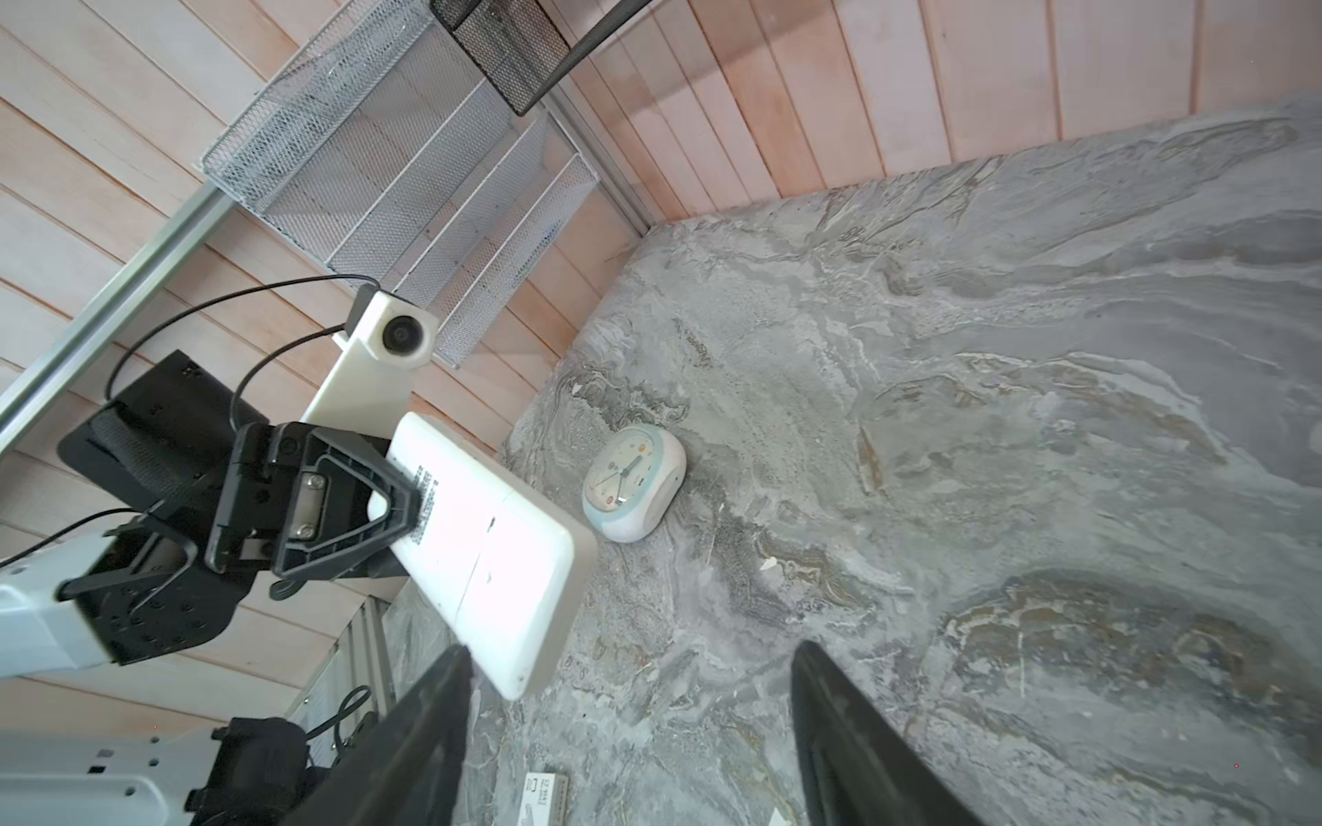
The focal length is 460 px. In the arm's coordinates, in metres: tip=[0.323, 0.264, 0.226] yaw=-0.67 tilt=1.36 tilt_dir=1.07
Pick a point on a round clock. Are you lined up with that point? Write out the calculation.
Round clock: at (634, 482)
Spot straight below the gripper: (921, 817)
Error right in the picture ≈ -0.128 m
Error up in the picture ≈ 0.220 m
Picture right, in the arm's axes = (cos(yaw), sin(yaw)) = (cos(-0.67), sin(-0.67)) = (0.784, -0.621)
Picture up, in the arm's axes = (-sin(yaw), cos(yaw)) = (0.621, 0.784)
Move = error right · picture right + error up · picture up = -0.128 · (0.784, -0.621) + 0.220 · (0.621, 0.784) = (0.036, 0.252) m
New position = tip + move = (0.323, 0.264) + (0.036, 0.252) = (0.359, 0.516) m
Length of the move = √(0.036² + 0.252²) = 0.255 m
Lined up (within 0.02 m)? 0.255 ≥ 0.02, so no
